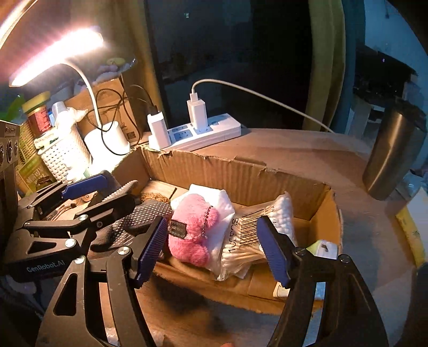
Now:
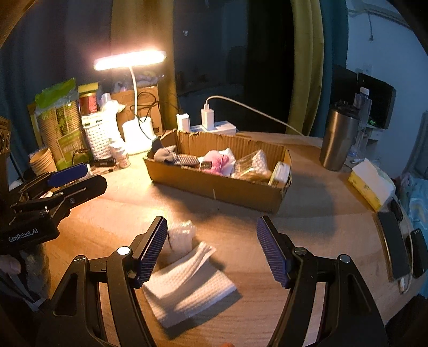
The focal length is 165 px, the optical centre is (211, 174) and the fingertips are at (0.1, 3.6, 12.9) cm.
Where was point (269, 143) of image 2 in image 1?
[299, 175]
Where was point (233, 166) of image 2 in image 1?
[229, 226]
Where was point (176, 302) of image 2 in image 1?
out of view
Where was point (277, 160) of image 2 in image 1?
[311, 205]
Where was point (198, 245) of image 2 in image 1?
out of view
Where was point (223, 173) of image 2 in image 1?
[207, 247]
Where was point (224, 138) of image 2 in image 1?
[215, 162]
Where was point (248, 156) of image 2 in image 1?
[260, 208]
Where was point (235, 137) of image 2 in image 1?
[235, 162]
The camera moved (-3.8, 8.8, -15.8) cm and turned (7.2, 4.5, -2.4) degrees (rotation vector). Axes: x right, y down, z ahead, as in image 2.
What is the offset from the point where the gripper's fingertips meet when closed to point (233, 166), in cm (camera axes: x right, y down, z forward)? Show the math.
Same point in image 1: (229, 226)
Lens distortion: small
With the camera's turn undone = (229, 226) rotated by (-7.2, -4.5, 2.4) degrees = (214, 250)
Disparity in y = 250 - 166 = 84 px
Pixels from centre = 250 - 174 = 76 px
Depth = (focal length · move down - pixels from centre · move ahead) / disparity = (165 · 8.8 - 76 · (-15.8)) / 84 = (1452 - (-1200.8)) / 84 = 2652.8 / 84 = 31.6 cm
Right of the camera = (x - centre x) · depth / focal length = (233 - 211) · 31.6 / 165 = 4.2 cm
Down from the camera = (y - centre y) · depth / focal length = (166 - 174) · 31.6 / 165 = -1.5 cm
Offset = (right, down, depth) - fingertips = (4.2, -1.5, 31.6) - (0.1, 3.6, 12.9) = (4.1, -5.1, 18.7) cm
Would closing now pinch that exact spot? no
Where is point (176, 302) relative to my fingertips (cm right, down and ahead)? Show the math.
Same point in image 1: out of view, so can't triangulate
Depth by eye ≈ 13.9 cm
Right of the camera ≈ -3.9 cm
Down from the camera ≈ 14.2 cm
Offset = (right, down, depth) - fingertips = (-3.9, 14.2, 13.9) - (0.1, 3.6, 12.9) = (-4.0, 10.6, 1.0) cm
Would closing now pinch that exact spot? no
